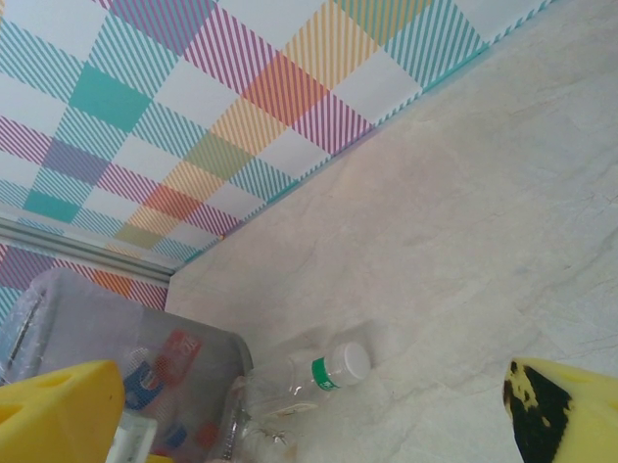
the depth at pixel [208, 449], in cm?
Looks like 49.8 centimeters.
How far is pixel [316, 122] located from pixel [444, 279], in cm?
I'd say 30.5 centimeters.
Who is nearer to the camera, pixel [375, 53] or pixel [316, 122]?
It's pixel [375, 53].
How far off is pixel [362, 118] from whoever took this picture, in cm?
About 56.1 centimeters.
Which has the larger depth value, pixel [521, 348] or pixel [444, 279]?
Looks like pixel [444, 279].
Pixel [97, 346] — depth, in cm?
The depth is 41.8 centimeters.
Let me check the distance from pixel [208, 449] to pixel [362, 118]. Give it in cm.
Roughly 50.2 centimeters in a straight line.
